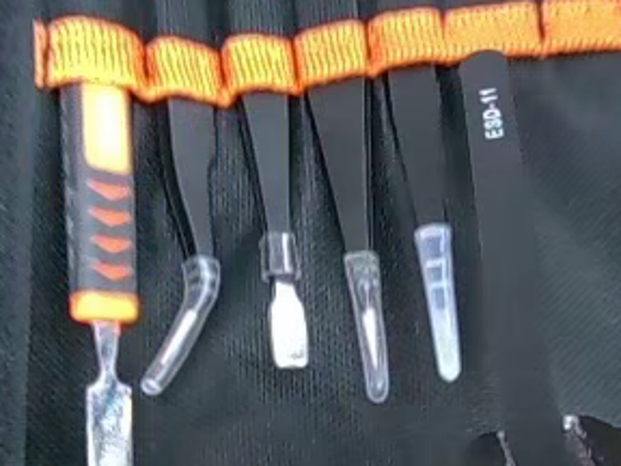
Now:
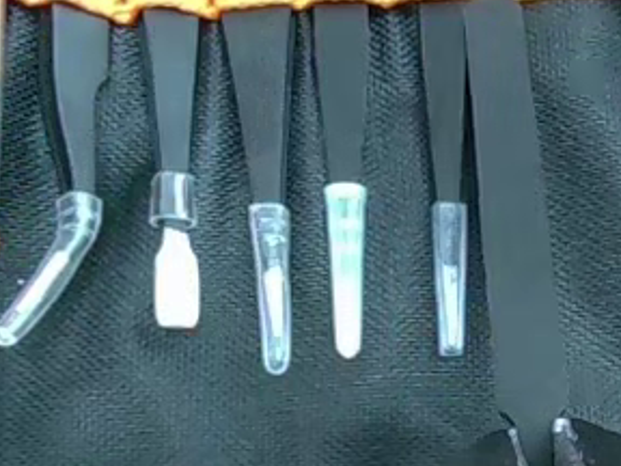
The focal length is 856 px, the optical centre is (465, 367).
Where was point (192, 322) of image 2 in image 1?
[304, 362]
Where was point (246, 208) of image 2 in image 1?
[342, 258]
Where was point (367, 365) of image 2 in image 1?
[469, 386]
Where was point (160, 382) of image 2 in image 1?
[286, 416]
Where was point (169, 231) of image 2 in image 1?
[278, 285]
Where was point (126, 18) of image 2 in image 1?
[227, 102]
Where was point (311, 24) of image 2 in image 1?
[386, 89]
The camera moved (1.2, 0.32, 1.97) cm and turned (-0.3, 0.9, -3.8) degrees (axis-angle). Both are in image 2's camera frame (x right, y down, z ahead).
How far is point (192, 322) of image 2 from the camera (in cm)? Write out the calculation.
Same point in image 1: (304, 362)
Lens distortion: small
Without the rotation = (304, 362) rotated by (0.3, -0.9, 3.8) degrees = (291, 346)
Shift in x = 291 - 192 = 99 px
Pixels from centre = 291 - 465 = -174 px
Depth = (focal length * move right - pixels from centre * move ahead) / shift = (856 * 1.2 - (-174) * 1.97) / 99 = (1027.2 - (-342.78)) / 99 = 1369.98 / 99 = 13.8 cm
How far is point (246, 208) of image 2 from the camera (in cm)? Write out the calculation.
Same point in image 1: (342, 258)
Lens distortion: small
Without the rotation = (342, 258) rotated by (0.3, -0.9, 3.8) degrees = (336, 245)
Shift in x = 336 - 246 = 90 px
Pixels from centre = 336 - 465 = -129 px
Depth = (focal length * move right - pixels from centre * move ahead) / shift = (856 * 1.2 - (-129) * 1.97) / 90 = (1027.2 - (-254.13)) / 90 = 1281.33 / 90 = 14.2 cm
